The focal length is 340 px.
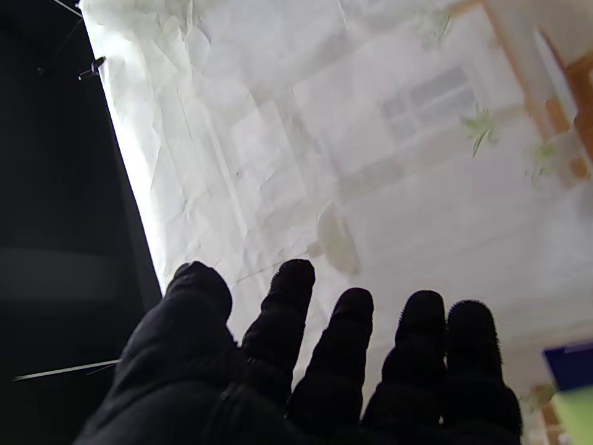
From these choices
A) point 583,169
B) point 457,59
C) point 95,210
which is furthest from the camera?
point 95,210

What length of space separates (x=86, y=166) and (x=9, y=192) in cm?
56.6

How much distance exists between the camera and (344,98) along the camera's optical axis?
2.177 feet

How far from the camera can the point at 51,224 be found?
247.5cm

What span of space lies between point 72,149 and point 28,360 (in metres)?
1.679

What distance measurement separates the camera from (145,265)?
2.570m

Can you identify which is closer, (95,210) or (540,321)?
(540,321)

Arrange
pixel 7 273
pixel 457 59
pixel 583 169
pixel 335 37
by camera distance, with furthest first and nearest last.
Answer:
pixel 7 273 → pixel 335 37 → pixel 457 59 → pixel 583 169

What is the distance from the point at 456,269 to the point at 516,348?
0.536 feet

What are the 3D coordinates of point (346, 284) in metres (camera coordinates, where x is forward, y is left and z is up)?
(0.641, -0.096, -0.120)

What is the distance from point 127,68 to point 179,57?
0.636 feet

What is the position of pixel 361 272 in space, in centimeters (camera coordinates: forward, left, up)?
(63.2, -12.3, -9.6)

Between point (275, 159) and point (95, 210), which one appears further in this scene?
point (95, 210)

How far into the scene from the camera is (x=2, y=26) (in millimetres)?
2749

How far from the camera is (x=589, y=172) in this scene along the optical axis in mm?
531

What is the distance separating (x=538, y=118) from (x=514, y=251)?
0.741 ft

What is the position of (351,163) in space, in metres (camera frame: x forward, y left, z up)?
(0.651, -0.106, 0.112)

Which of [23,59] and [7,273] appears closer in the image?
[7,273]

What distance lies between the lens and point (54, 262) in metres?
2.271

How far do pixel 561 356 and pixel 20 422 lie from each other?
8.038ft

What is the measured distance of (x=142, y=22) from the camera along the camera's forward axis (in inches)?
35.69

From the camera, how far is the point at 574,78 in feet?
1.775

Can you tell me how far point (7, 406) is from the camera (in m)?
1.752
